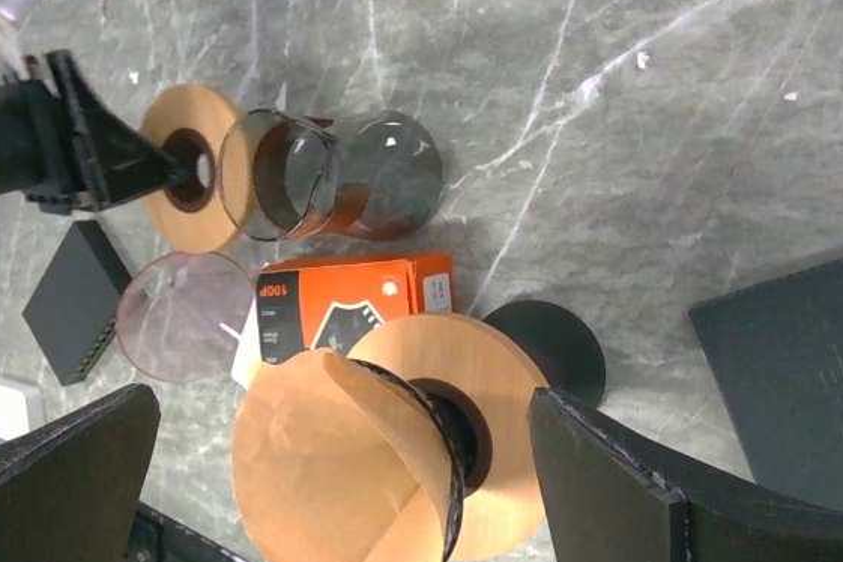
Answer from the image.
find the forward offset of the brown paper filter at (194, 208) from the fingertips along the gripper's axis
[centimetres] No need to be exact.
28 cm
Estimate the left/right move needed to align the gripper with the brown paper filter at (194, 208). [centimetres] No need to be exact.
left 12 cm
